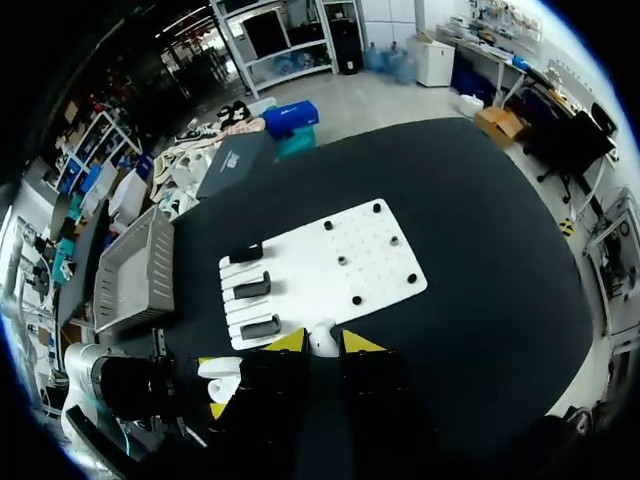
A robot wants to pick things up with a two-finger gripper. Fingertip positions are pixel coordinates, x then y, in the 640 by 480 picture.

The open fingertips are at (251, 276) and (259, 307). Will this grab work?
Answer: Yes

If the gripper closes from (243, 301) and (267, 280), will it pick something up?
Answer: No

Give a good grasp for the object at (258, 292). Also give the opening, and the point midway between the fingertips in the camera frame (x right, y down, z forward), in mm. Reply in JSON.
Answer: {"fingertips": [[256, 277], [261, 303]], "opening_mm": 41, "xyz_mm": [-97, 58, 296]}

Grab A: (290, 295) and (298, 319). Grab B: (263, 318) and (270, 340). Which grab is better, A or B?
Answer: B

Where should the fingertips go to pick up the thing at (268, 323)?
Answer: [[263, 315], [271, 343]]

